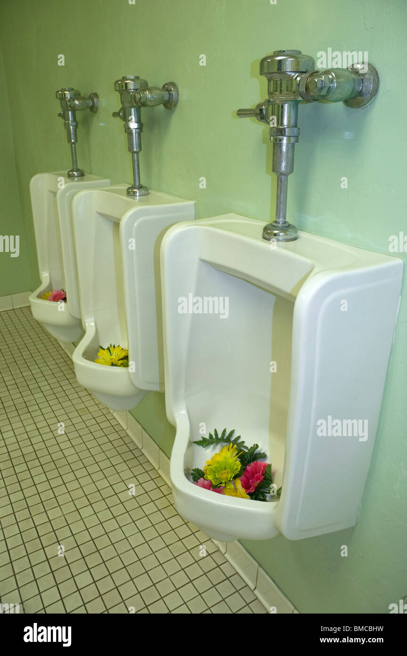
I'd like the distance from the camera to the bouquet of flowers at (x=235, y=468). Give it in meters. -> ~1.418 meters
